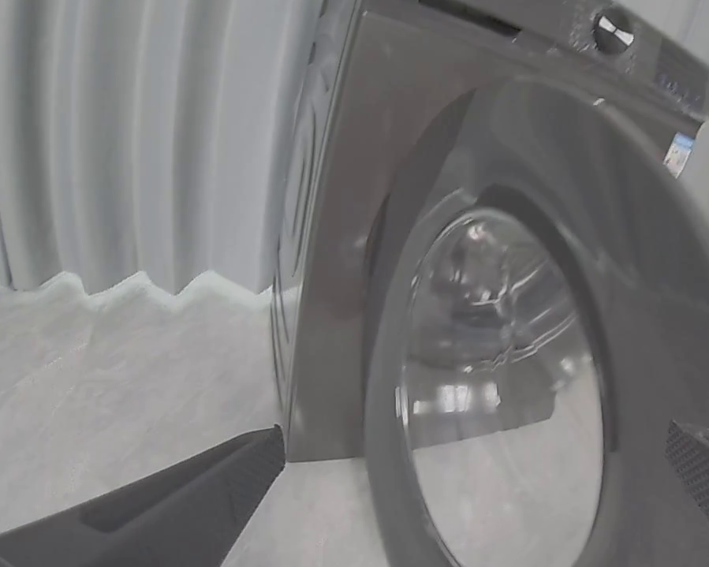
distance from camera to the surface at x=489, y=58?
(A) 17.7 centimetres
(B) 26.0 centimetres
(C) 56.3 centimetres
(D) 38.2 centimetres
(D)
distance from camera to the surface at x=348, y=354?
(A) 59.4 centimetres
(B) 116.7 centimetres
(A)
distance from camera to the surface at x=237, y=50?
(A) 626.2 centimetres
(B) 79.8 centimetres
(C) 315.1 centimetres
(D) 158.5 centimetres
(B)
